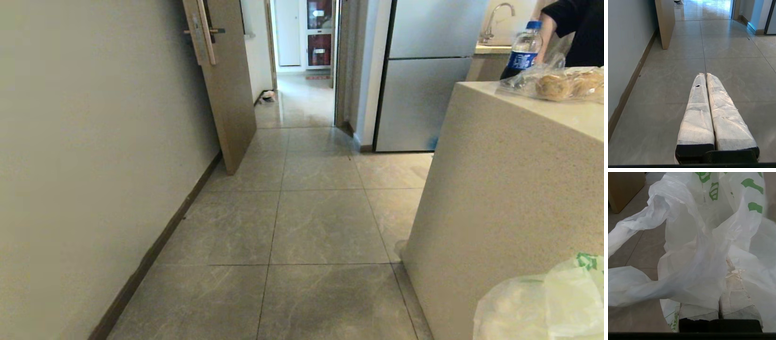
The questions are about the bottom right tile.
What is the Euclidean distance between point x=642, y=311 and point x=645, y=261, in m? ~0.397 meters
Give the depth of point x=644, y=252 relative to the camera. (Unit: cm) ~120.0 centimeters
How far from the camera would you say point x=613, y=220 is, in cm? ~160.6 centimeters
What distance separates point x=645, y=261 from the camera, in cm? ~112.0 centimeters
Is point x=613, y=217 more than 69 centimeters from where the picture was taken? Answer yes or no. Yes
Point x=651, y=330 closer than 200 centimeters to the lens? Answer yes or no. Yes
